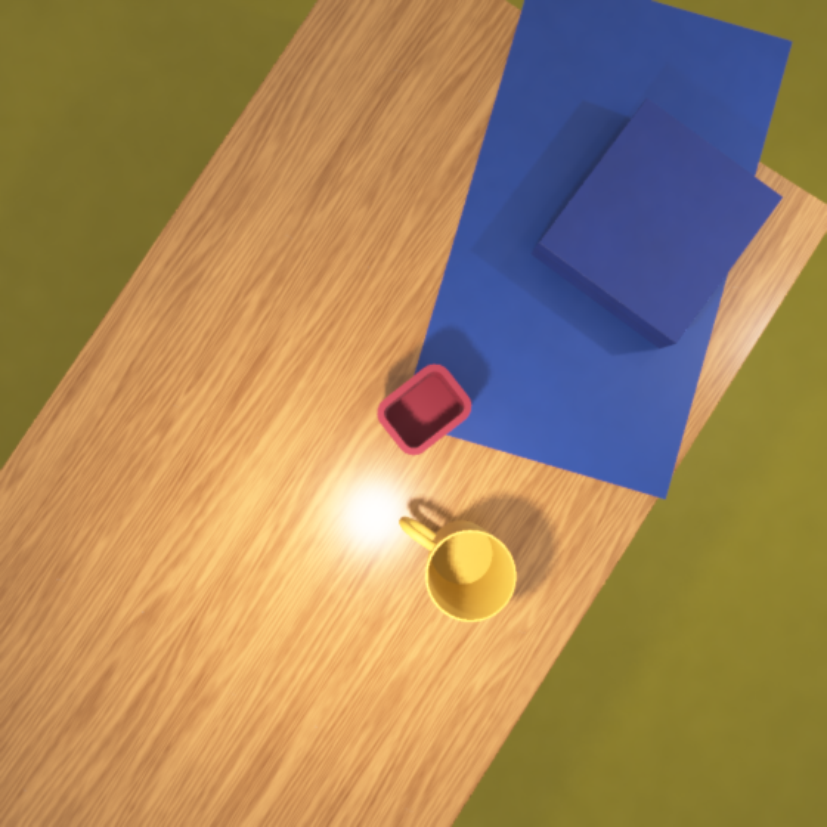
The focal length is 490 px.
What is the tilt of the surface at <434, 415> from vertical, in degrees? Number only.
90
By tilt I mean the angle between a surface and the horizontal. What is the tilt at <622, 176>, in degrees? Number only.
0
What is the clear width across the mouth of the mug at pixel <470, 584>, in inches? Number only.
3.4
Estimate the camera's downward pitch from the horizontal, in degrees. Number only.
88
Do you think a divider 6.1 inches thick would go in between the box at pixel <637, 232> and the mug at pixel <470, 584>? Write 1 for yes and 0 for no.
1
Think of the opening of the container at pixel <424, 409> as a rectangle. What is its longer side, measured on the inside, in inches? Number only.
3.0
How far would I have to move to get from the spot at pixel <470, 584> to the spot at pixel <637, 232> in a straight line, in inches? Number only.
17.4
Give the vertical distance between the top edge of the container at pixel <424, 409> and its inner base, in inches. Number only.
2.1
